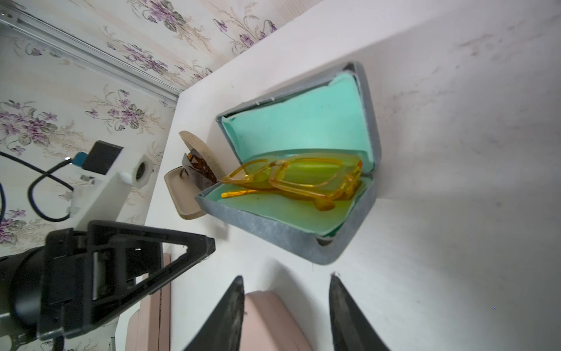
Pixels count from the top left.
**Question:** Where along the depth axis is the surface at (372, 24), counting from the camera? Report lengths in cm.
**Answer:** about 16.1 cm

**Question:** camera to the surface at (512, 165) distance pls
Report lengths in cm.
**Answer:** about 9.1 cm

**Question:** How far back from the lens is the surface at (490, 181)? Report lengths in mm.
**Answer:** about 95 mm

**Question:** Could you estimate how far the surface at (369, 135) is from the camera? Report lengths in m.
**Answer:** about 0.117 m

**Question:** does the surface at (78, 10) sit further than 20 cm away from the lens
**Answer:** yes

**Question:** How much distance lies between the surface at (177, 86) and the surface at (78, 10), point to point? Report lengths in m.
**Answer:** about 0.230 m

